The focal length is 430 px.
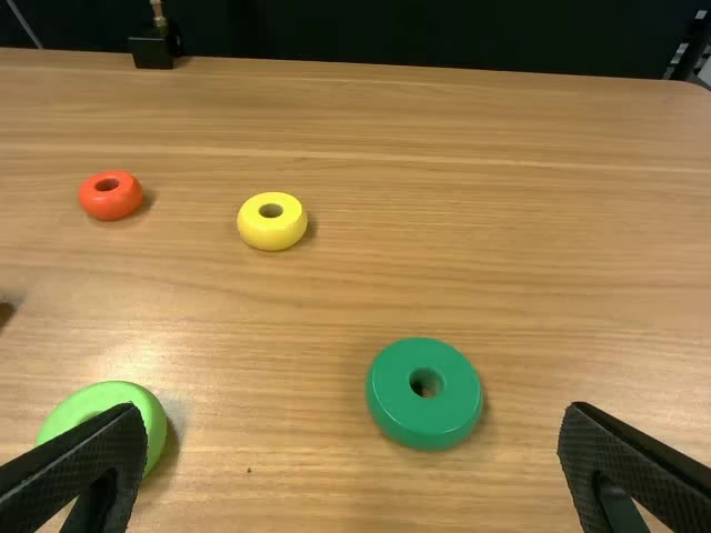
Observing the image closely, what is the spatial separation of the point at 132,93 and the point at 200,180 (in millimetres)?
199

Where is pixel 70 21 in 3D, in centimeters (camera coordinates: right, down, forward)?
(-35.8, -31.8, 54.9)

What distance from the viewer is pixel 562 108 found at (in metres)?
0.481

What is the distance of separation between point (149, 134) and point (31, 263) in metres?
0.176

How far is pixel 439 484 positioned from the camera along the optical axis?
0.196 meters

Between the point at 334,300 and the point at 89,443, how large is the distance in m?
0.199

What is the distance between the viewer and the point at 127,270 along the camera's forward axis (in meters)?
0.283

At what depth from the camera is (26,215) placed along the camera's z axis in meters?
0.318

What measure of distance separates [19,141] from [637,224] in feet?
1.770

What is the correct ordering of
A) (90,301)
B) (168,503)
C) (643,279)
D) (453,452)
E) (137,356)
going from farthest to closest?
(643,279), (90,301), (137,356), (453,452), (168,503)

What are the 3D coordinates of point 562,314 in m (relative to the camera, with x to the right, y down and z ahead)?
(0.135, 0.029, 0.270)

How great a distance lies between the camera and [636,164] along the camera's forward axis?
40.3cm

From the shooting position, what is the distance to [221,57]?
54.9 cm

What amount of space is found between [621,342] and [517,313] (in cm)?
6.2

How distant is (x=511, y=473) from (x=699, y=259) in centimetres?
23.6

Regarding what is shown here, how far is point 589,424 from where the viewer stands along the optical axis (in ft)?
0.270

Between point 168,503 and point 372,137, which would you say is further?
point 372,137

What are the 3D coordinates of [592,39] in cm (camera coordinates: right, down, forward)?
(35.0, -32.9, 61.1)

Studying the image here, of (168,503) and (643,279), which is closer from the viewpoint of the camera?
(168,503)

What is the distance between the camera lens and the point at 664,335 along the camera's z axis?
26.1 centimetres

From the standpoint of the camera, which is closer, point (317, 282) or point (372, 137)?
point (317, 282)

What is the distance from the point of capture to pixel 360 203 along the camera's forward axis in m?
0.344

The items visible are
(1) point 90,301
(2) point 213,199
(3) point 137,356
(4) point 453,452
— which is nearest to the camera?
(4) point 453,452
